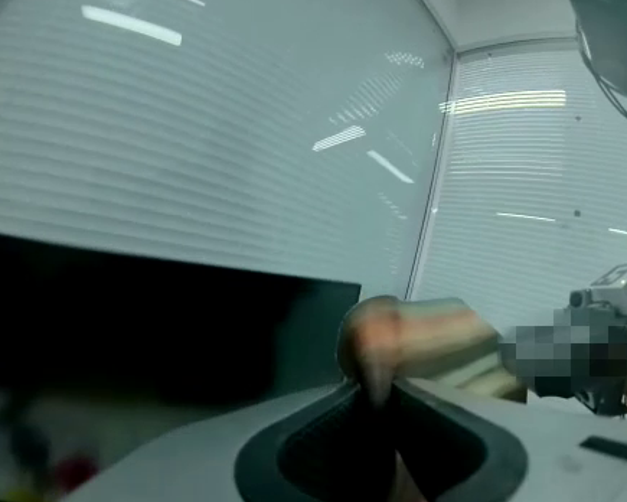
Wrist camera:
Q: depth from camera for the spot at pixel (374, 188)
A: 0.568 m.
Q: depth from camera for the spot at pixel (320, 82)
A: 0.468 m.
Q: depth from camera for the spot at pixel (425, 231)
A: 0.711 m.
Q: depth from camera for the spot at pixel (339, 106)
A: 0.499 m.
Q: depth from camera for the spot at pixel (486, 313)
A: 0.510 m.
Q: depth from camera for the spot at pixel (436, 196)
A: 0.734 m.
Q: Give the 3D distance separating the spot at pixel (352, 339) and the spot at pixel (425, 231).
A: 0.724 m.
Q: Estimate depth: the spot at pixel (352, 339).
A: 0.106 m.
